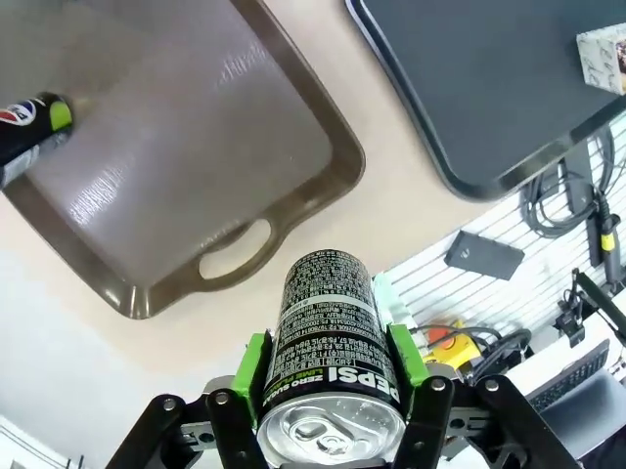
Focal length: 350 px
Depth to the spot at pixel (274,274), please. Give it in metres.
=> Roughly 0.350 m from the viewpoint.
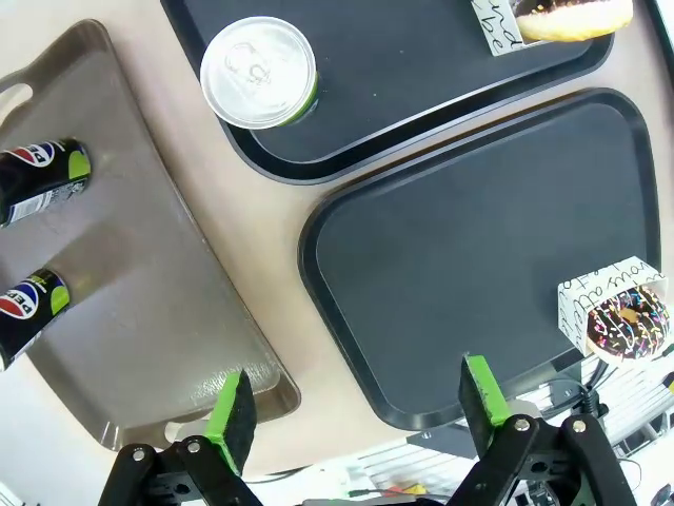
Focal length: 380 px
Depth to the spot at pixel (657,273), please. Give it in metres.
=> Roughly 0.272 m from the viewpoint.
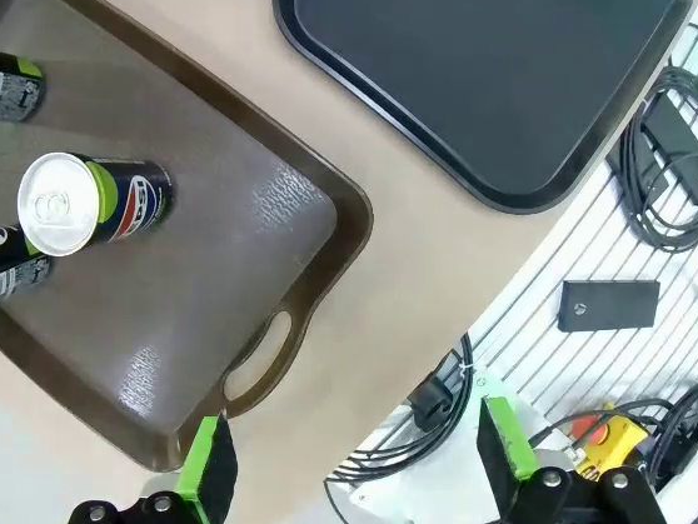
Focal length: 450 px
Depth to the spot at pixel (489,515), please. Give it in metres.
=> Roughly 0.416 m from the viewpoint.
